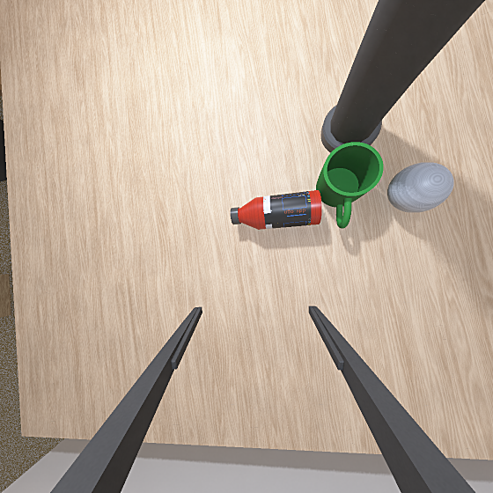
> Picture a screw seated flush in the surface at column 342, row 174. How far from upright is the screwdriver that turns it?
Around 0 deg.
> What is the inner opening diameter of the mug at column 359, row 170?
Around 6.6 centimeters.
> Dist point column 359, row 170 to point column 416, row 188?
Around 8.3 centimeters.
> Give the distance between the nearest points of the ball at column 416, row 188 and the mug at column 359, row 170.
Around 2.7 centimeters.
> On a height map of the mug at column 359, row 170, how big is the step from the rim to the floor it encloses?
Around 6.5 centimeters.
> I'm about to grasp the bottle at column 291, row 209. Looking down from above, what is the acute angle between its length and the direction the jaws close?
Around 2 deg.
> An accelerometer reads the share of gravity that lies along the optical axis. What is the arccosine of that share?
Around 11 deg.
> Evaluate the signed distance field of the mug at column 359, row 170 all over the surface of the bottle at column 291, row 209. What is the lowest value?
Around 0.5 centimeters.
